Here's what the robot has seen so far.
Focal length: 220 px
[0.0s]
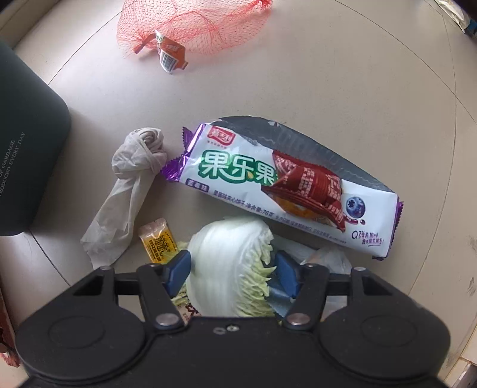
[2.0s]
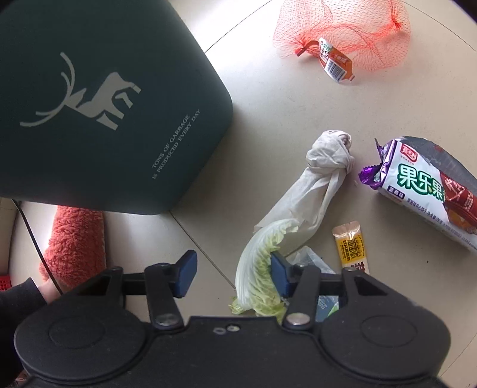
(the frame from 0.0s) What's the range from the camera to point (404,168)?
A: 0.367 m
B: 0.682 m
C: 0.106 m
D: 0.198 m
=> D
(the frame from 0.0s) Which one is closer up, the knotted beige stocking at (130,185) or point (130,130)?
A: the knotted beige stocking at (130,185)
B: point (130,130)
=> A
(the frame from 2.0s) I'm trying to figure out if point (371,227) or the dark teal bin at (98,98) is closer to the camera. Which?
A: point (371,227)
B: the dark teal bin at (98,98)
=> B
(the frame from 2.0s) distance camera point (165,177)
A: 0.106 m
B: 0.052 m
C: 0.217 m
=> C
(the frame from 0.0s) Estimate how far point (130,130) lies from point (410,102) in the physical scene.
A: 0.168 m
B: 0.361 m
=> B
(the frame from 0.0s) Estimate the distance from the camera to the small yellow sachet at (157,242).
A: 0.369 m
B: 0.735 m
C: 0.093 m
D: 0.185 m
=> D
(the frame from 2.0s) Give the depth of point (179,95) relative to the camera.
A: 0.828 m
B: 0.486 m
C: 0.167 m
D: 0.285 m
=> C
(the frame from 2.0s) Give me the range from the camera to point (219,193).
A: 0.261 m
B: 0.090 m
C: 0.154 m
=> A
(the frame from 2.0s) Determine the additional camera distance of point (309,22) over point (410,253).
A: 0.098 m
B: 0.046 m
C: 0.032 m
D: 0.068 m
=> D
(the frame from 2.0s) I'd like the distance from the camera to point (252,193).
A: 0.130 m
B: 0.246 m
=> B
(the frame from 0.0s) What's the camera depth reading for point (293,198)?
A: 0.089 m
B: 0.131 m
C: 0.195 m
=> B
